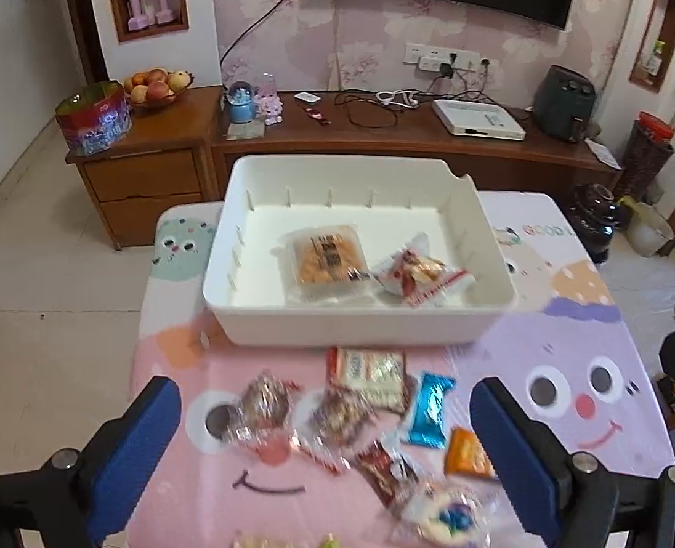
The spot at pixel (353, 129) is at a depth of 49.6in.
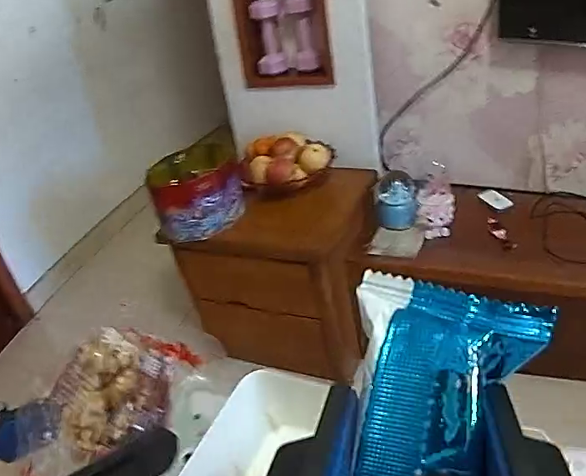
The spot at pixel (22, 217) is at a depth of 78.7in.
